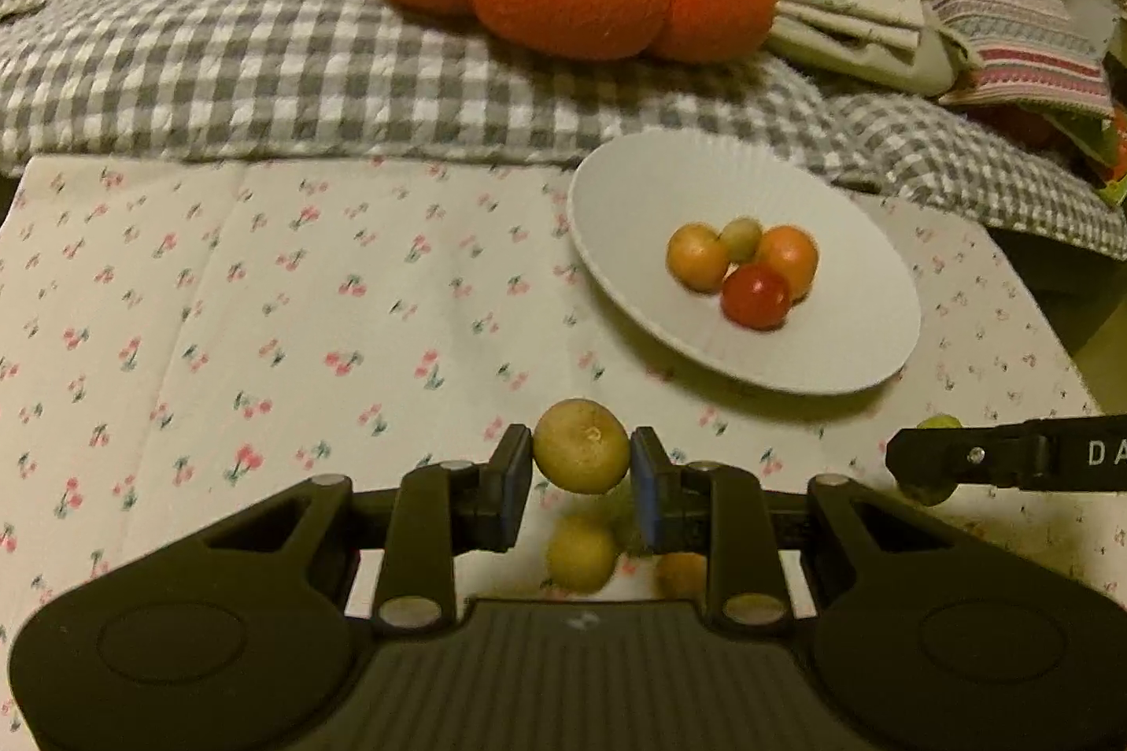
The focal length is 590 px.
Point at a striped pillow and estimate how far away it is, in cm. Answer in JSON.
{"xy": [1037, 61], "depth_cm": 50.4}
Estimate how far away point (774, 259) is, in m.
0.313
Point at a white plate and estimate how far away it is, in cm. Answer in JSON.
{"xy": [849, 335], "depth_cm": 29.9}
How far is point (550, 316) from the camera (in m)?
0.292
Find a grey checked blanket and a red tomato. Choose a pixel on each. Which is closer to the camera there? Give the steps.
Grey checked blanket: at (276, 54), depth ≈ 32.6 cm
Red tomato: at (753, 293), depth ≈ 29.2 cm
Comparison: 29.2 < 32.6
Closer to the camera: red tomato
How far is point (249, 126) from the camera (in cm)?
31.7
